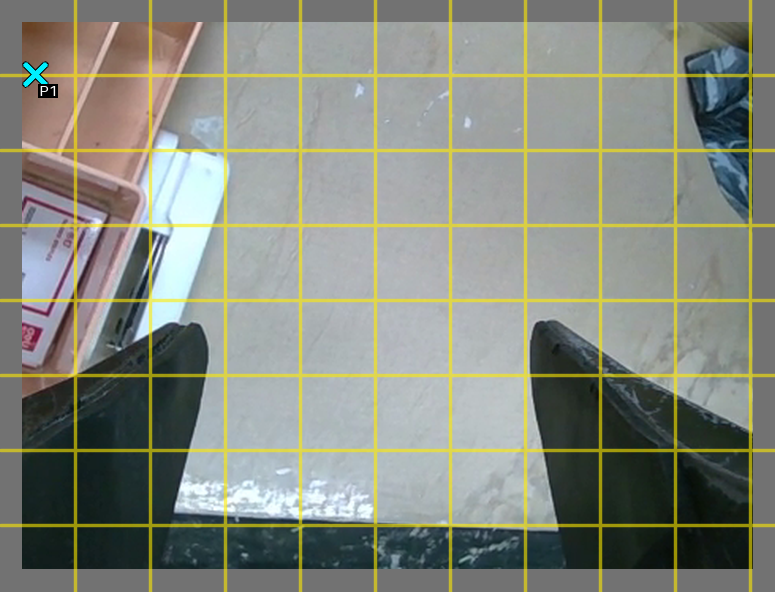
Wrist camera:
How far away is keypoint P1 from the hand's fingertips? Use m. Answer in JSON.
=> {"answer_m": 0.21}
